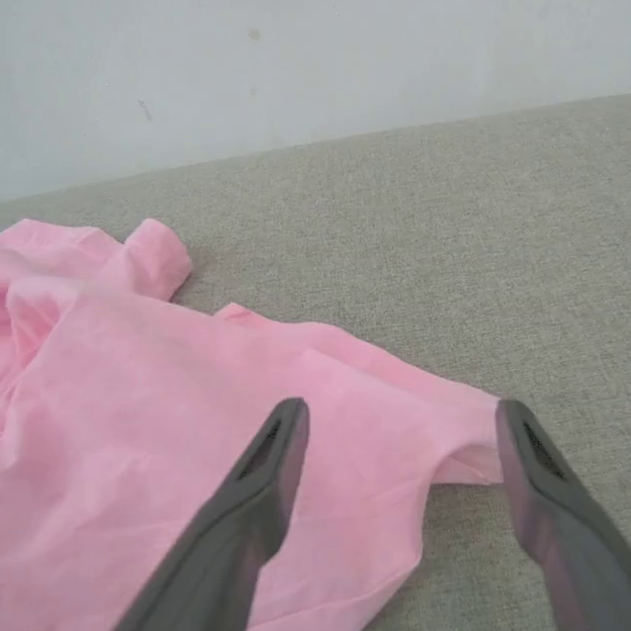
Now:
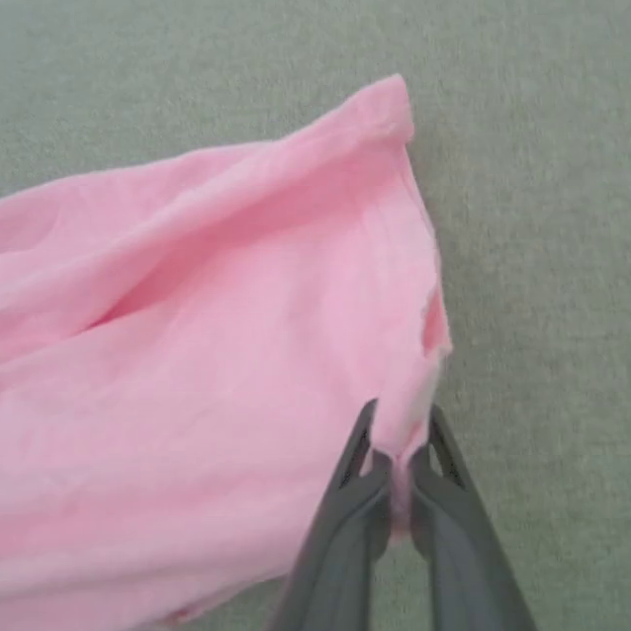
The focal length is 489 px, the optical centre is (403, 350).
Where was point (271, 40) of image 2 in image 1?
[201, 216]
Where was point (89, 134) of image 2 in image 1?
hidden
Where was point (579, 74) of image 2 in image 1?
[426, 217]
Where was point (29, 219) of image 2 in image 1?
out of view
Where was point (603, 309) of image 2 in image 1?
[446, 366]
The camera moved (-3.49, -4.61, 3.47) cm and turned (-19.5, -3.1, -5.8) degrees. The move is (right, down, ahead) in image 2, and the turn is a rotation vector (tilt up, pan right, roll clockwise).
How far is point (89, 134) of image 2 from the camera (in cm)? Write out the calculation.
In image 1: hidden, so can't triangulate
Estimated depth ≈ 21.7 cm
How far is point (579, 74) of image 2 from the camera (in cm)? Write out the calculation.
In image 1: (426, 217)
Lens distortion: small
With the camera's turn undone = (426, 217) rotated by (19.5, 3.1, 5.8) degrees = (484, 15)
Shift in x = 484 − 579 = -95 px
Pixels from centre = 484 − 403 = 81 px
Depth = (focal length × move right − pixels from centre × move ahead) / shift = (489 × (-3.49) − 81 × 3.47) / (-95) = (-1706.61 − 281.07) / (-95) = -1987.68 / (-95) = 20.9 cm
